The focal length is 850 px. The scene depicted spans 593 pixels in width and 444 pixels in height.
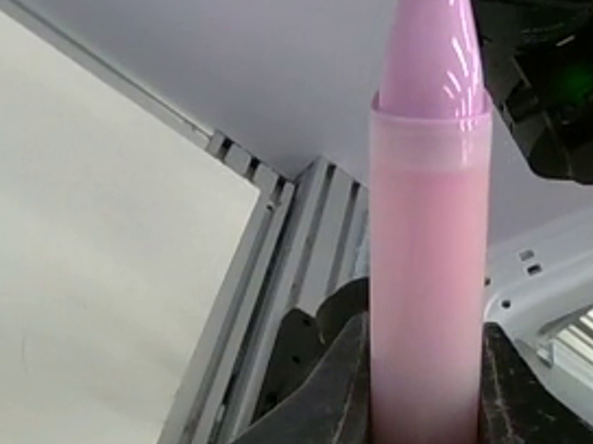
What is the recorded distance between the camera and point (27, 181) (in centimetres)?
59.5

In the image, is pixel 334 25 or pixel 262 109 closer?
pixel 334 25

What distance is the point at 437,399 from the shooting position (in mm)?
103

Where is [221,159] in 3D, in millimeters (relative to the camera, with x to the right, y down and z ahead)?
(-63, -55, 776)

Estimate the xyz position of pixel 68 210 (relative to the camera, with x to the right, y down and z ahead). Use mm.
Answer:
(-149, -8, 599)

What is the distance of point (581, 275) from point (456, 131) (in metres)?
0.41

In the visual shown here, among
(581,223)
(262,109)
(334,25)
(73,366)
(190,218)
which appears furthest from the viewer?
(262,109)

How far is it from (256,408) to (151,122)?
260mm

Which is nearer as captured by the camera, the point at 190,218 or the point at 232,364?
the point at 232,364

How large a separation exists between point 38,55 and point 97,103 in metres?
0.05

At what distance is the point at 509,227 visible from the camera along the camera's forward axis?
82.4cm

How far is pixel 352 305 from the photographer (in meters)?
0.50

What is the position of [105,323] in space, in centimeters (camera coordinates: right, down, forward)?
(-11.7, 6.4, 55.8)

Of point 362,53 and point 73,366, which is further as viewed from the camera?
point 362,53

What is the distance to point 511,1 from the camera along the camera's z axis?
17.4 cm

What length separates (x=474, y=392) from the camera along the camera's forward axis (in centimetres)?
10.6

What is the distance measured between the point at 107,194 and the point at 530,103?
0.40 m

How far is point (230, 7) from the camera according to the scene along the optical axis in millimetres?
758

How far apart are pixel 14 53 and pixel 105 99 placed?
2.79 inches

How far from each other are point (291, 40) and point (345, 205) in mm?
158

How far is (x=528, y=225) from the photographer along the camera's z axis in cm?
81.7

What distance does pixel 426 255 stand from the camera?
0.319 ft

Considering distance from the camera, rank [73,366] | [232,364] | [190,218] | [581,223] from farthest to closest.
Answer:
1. [190,218]
2. [232,364]
3. [73,366]
4. [581,223]
